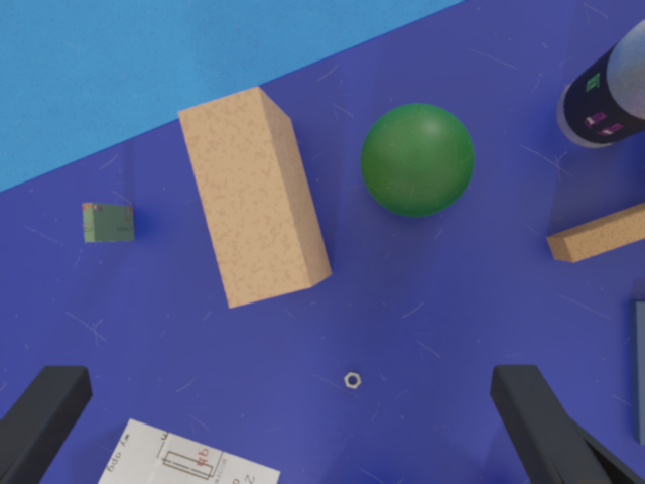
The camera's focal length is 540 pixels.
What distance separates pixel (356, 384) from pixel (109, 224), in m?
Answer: 0.192
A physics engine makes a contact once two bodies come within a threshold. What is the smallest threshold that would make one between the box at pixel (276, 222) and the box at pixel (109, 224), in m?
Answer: 0.080
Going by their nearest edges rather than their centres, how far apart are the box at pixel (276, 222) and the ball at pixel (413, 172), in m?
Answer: 0.038
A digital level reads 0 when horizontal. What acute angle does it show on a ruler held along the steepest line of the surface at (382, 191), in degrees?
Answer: 57
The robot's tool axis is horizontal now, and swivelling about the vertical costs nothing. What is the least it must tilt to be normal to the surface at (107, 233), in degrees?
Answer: 0
